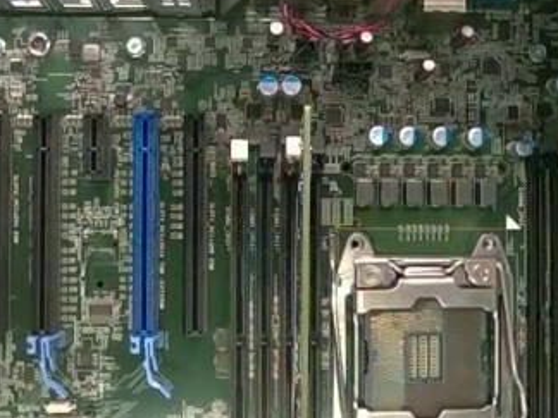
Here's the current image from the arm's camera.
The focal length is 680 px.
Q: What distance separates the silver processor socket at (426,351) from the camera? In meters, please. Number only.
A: 0.283
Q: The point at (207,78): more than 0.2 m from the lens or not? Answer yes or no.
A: yes
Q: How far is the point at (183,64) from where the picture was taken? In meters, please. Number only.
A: 0.284
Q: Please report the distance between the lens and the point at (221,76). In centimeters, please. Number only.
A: 28.5
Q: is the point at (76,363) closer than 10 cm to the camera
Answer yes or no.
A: no
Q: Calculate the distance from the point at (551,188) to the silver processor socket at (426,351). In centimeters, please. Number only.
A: 8.7
